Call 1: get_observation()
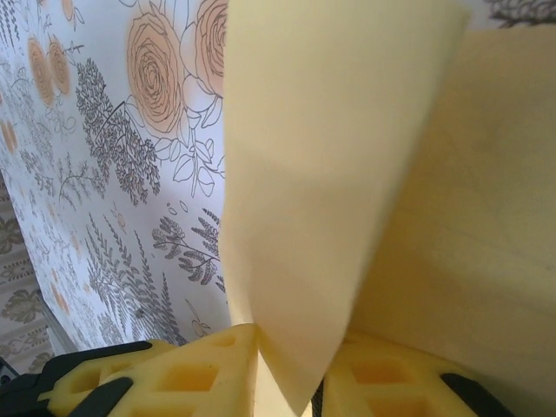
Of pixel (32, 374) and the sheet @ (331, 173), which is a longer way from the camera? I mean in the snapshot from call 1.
Pixel (32, 374).
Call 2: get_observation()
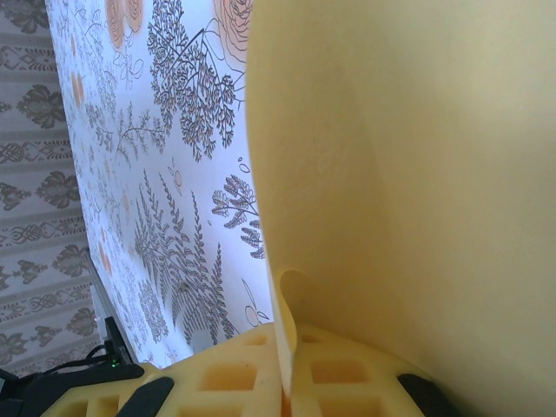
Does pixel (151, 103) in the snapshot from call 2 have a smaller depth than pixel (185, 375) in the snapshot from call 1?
No.
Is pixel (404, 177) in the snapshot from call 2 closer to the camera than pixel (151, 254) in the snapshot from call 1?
Yes.
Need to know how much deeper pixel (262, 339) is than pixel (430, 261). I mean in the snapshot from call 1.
Around 2.9 centimeters.
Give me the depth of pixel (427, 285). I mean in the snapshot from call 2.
Around 6.5 centimeters.
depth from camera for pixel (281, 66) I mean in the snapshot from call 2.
Around 8.0 centimeters.
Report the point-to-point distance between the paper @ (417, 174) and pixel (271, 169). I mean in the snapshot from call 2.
Around 4.1 centimeters.
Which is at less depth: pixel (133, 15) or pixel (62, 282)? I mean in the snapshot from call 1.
Pixel (133, 15).
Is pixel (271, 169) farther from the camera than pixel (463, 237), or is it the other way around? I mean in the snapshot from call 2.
Pixel (271, 169).
